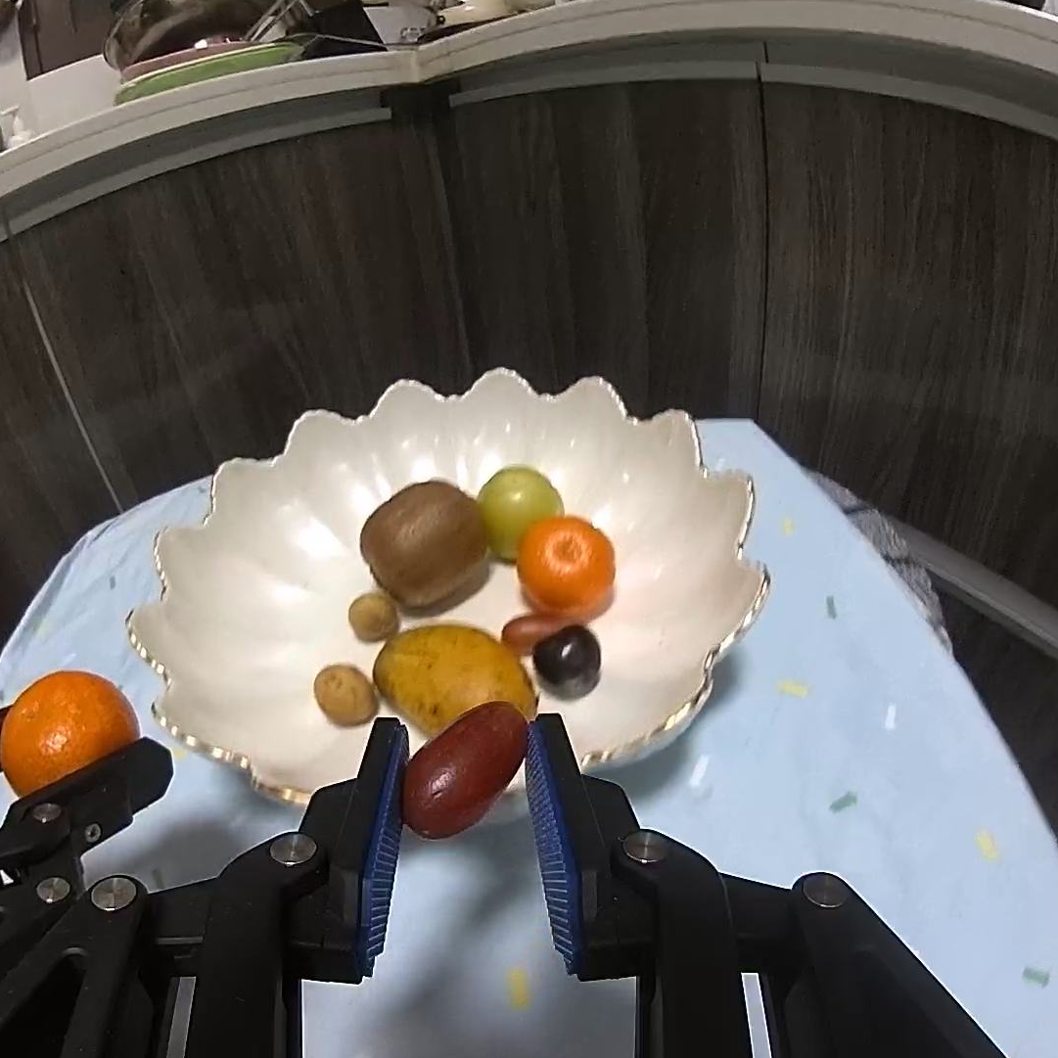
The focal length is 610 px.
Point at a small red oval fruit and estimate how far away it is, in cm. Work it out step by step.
Pixel: (464, 768)
Edges: (433, 738), (495, 800)
Size in pixels = sqrt((495 - 433)^2 + (800 - 738)^2) = 88 px
Actual size: about 1.7 cm
Depth = focal length * actual size / size in pixels = 610 * 1.7 / 88 = 11.8 cm
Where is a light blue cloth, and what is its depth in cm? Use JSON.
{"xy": [845, 747], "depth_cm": 21.2}
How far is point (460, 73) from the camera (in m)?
0.45
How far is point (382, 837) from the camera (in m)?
0.09
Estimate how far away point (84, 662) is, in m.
0.32
